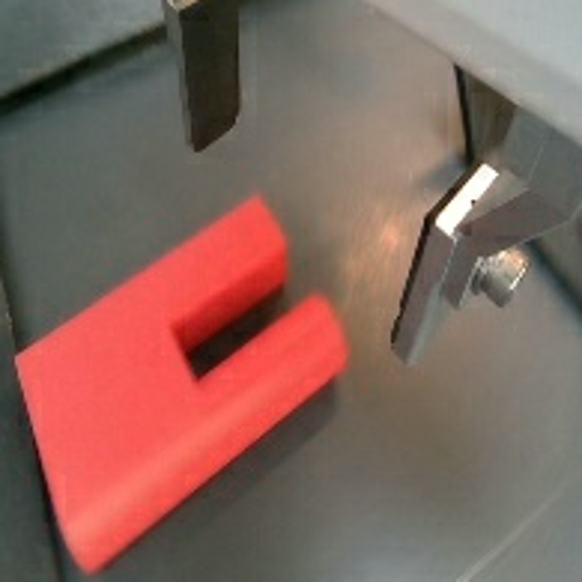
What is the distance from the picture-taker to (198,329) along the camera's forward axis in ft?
0.57

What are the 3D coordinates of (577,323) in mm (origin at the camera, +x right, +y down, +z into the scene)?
(115, 10, 191)

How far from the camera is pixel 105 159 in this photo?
0.23 m

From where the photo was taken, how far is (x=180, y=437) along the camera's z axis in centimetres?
14.6

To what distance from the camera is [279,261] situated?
0.18m

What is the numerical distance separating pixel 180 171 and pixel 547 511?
0.18m

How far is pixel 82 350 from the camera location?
0.16 meters

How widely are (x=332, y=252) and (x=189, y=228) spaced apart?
6.5 cm

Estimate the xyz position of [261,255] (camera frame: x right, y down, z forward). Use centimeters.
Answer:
(-1.1, -1.0, 17.7)

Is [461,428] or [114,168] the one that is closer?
[461,428]

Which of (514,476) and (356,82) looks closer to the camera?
(514,476)

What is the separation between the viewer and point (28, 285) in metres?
0.20

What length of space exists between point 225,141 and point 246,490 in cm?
13.1

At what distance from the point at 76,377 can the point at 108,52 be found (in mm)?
160

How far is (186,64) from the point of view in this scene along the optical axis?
154mm

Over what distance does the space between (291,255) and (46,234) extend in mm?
111

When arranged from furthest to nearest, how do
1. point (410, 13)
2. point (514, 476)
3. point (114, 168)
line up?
point (114, 168) > point (514, 476) > point (410, 13)

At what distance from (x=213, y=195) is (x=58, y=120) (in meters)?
0.09

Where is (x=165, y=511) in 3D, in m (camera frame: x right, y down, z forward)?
(-0.040, 0.053, 0.147)

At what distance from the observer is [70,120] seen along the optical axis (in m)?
0.24

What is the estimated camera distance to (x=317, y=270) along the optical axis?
20.1cm

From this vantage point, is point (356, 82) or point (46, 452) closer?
point (46, 452)

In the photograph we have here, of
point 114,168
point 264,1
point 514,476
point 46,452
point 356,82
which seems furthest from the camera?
point 264,1
